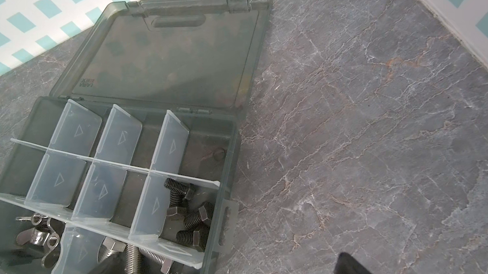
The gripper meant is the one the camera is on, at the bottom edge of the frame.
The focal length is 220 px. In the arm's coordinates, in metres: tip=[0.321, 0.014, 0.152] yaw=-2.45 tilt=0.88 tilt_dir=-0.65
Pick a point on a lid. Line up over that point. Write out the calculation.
Lid: pixel (168, 53)
Spot straight below the gripper: (264, 252)
Offset right in the picture ≈ -0.129 m
Offset up in the picture ≈ 0.261 m
Picture right, in the arm's axes = (cos(yaw), sin(yaw)) = (cos(-2.45), sin(-2.45)) = (-0.770, -0.638)
Picture up, in the arm's axes = (-sin(yaw), cos(yaw)) = (0.638, -0.770)
Move = offset right × picture right + offset up × picture up = -0.129 × (-0.770, -0.638) + 0.261 × (0.638, -0.770) = (0.266, -0.119) m
Target = tip + move = (0.321, 0.014) + (0.266, -0.119) = (0.587, -0.105) m
Length of the move = √(0.266² + (-0.119)²) = 0.291 m
Lined up to begin with (within 0.02 m)? 0.291 ≥ 0.02, so no
